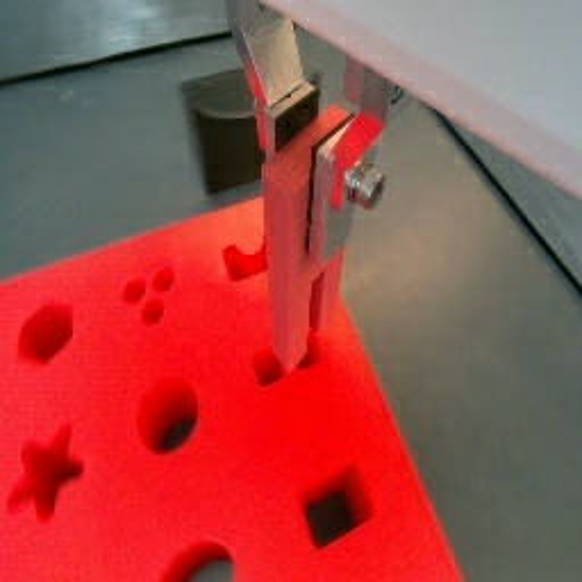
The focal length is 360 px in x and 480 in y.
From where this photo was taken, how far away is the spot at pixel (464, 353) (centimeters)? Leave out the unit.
28.7
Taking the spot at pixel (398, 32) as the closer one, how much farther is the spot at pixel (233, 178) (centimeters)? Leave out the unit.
29.5
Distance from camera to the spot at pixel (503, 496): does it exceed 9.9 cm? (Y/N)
Y
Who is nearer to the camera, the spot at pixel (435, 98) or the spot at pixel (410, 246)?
spot at pixel (435, 98)
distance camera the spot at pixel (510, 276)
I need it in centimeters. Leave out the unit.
32.3
